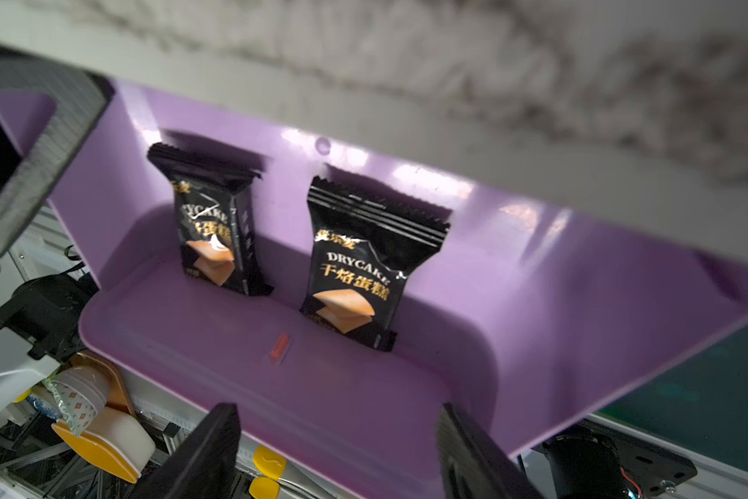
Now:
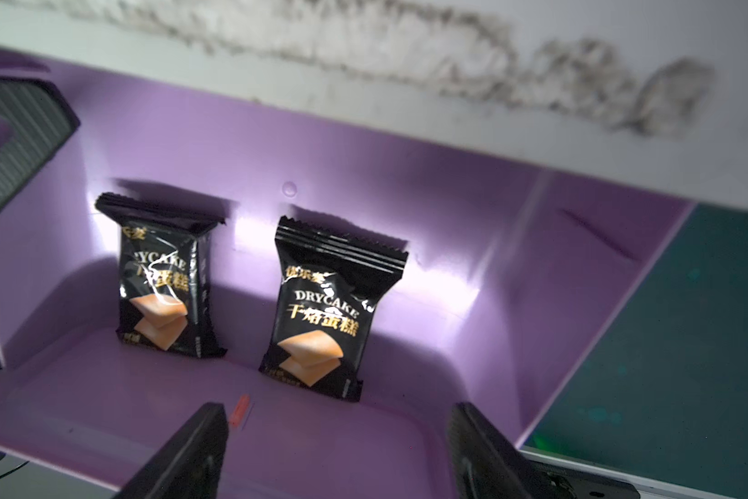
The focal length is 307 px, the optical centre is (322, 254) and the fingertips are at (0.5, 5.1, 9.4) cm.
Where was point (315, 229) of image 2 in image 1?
[349, 192]
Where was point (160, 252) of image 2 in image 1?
[204, 205]
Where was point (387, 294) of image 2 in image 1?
[422, 264]
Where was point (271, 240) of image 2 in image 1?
[304, 200]
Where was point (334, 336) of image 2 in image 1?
[365, 296]
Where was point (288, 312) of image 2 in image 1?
[321, 270]
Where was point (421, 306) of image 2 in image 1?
[461, 275]
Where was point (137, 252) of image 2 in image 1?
[184, 204]
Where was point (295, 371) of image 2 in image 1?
[330, 319]
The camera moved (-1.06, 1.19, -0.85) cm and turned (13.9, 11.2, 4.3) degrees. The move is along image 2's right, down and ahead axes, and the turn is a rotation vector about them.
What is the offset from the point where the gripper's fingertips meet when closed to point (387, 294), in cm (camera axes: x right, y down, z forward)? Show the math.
In image 1: (422, 264)
Lens distortion: small, but non-square pixels can throw off triangulation
Depth ≈ 15.4 cm
Right of the camera = (x - centre x) × depth / focal length = (387 - 322) × 15.4 / 307 = 3.3 cm
Down from the camera = (y - centre y) × depth / focal length = (294 - 254) × 15.4 / 307 = 2.0 cm
From the fingertips = (right, down, depth) - fingertips = (3.3, 2.0, 15.4) - (0.5, 5.1, 9.4) = (2.8, -3.1, 6.0) cm
If I closed now, would that point be between the fingertips? no
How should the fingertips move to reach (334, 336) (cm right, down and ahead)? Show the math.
In image 1: (365, 296)
Lens distortion: small, but non-square pixels can throw off triangulation
Depth ≈ 15.4 cm
Right of the camera ≈ 0.6 cm
Down from the camera ≈ 3.9 cm
From the fingertips = (right, down, depth) - fingertips = (0.6, 3.9, 15.4) - (0.5, 5.1, 9.4) = (0.1, -1.2, 6.0) cm
If I closed now, would that point be between the fingertips? no
